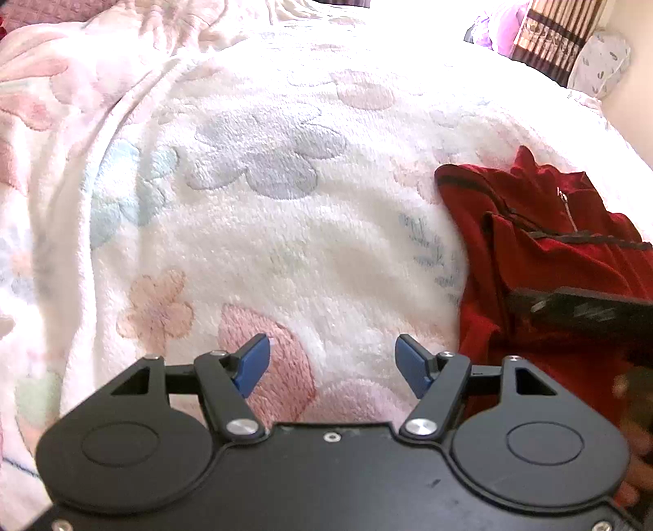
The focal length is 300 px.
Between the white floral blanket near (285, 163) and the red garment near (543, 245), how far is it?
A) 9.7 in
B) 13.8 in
A

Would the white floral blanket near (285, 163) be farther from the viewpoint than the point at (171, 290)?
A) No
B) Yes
B

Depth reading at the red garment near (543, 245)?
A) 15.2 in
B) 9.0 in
B

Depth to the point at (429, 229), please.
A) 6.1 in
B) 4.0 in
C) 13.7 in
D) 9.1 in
D

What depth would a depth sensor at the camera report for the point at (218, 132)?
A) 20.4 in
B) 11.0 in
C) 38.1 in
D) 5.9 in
B

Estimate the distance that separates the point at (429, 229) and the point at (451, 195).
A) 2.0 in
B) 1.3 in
A

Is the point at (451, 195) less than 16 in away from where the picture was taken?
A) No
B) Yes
B

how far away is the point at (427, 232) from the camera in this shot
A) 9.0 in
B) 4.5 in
A

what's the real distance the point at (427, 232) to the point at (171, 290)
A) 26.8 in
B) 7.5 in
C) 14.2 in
B

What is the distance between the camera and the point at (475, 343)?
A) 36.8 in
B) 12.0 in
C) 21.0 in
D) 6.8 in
D

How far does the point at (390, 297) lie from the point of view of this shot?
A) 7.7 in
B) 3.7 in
A

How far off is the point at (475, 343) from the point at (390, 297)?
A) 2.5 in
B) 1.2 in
A

